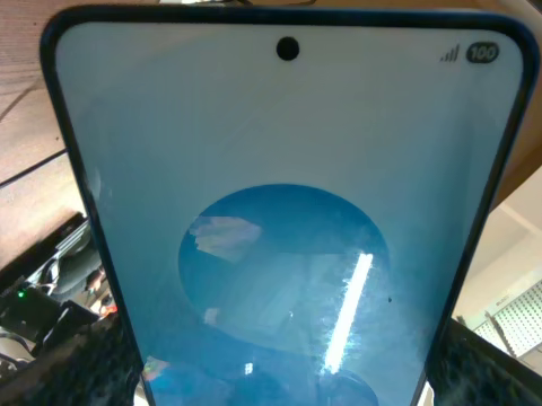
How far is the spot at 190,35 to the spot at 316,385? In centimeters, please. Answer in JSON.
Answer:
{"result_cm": 9.2}
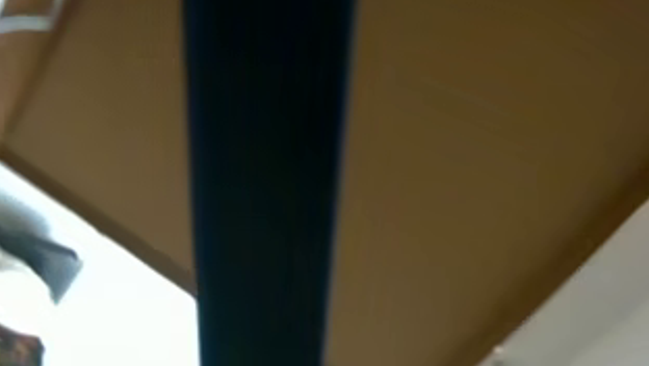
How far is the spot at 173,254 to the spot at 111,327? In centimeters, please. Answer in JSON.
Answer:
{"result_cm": 201.0}
